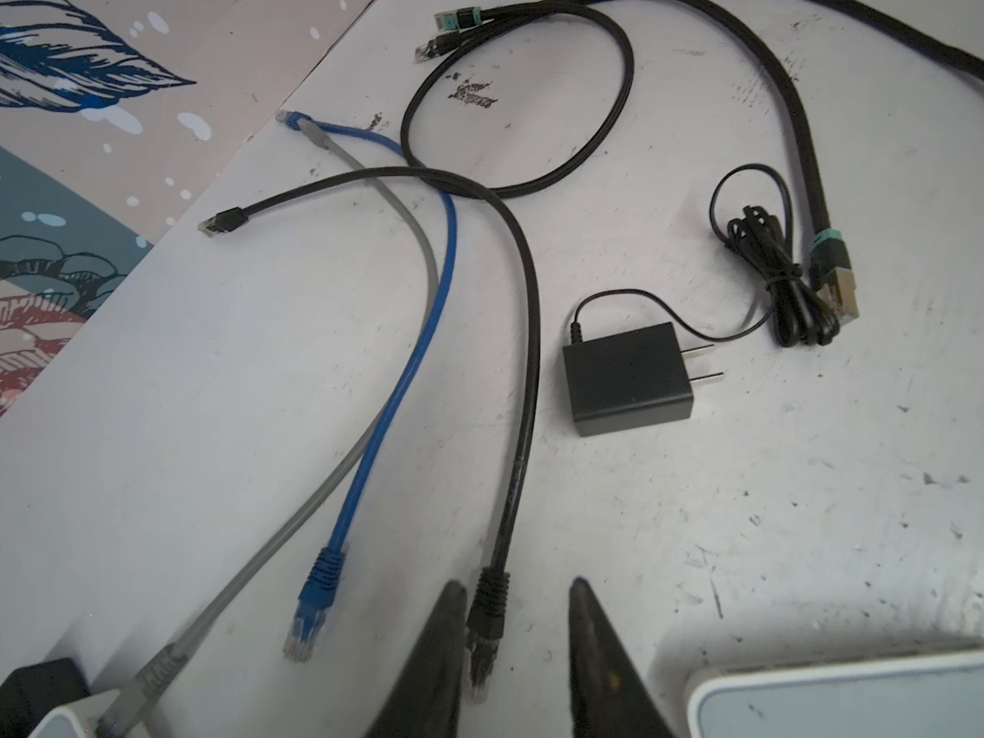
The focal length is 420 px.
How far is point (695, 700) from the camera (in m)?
0.127
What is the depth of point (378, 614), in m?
0.187
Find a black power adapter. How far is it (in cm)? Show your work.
Location: (626, 377)
Edges: (568, 394), (685, 368)
Span in pixels = √((685 - 568)² + (394 - 368)²) = 120 px
Real span ≈ 4.8 cm
Depth = focal length · real span / span in pixels = 420 · 4.8 / 120 = 16.8 cm
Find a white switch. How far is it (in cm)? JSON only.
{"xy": [901, 696], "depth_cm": 11.5}
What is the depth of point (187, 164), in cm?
41.4
